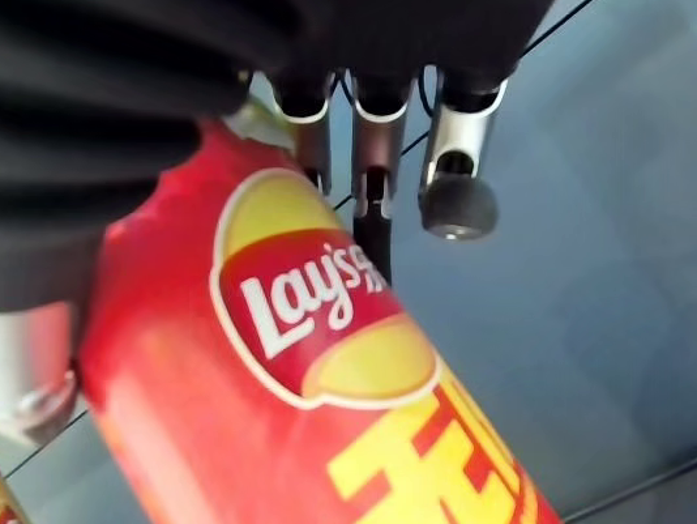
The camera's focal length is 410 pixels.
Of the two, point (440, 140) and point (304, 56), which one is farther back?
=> That would be point (440, 140).
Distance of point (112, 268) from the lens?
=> Around 2.8 inches.
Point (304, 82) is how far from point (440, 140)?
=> My estimate is 1.6 inches.
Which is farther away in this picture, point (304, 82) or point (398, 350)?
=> Point (304, 82), it's more distant.
